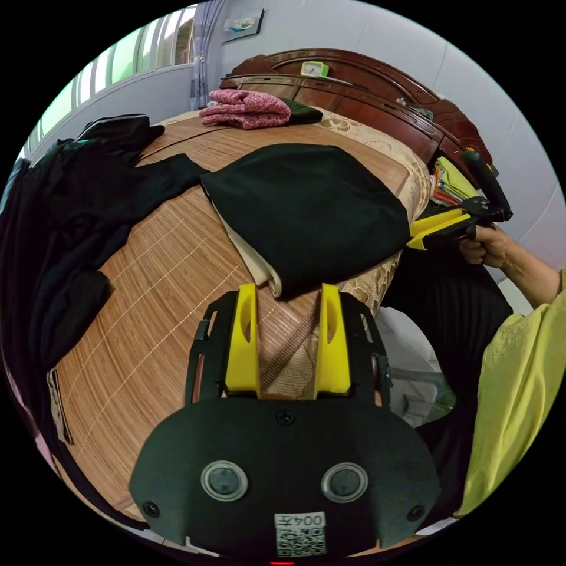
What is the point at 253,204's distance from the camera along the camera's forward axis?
0.189 metres

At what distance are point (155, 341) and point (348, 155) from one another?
46.0 centimetres

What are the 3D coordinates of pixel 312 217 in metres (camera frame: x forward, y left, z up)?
(0.199, -0.035, 0.090)

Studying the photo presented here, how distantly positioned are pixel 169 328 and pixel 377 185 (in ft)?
1.370

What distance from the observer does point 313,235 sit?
0.187 m

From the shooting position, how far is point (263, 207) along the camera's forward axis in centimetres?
18.8

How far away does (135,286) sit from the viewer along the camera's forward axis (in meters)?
0.176

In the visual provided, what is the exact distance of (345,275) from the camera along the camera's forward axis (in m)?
0.204

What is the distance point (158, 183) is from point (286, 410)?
45.6 centimetres

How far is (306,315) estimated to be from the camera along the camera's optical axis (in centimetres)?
19.1

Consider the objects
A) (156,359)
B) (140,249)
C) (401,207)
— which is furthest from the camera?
(401,207)

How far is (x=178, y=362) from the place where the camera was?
0.148m

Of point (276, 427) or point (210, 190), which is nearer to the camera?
point (276, 427)

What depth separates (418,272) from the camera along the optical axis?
1.069 ft

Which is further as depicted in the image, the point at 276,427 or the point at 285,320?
the point at 285,320

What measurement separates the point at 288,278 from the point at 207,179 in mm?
204

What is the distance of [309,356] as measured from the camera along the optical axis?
0.568 feet

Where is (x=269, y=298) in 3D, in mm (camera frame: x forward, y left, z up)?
(194, 19, -11)

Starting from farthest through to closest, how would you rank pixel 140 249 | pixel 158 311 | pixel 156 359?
pixel 140 249 → pixel 158 311 → pixel 156 359

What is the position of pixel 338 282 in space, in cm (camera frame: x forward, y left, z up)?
(21.1, -6.9, 0.8)

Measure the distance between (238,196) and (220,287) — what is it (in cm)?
11.8

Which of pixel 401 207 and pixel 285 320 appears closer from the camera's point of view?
pixel 285 320

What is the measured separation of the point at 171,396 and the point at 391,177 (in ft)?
2.540
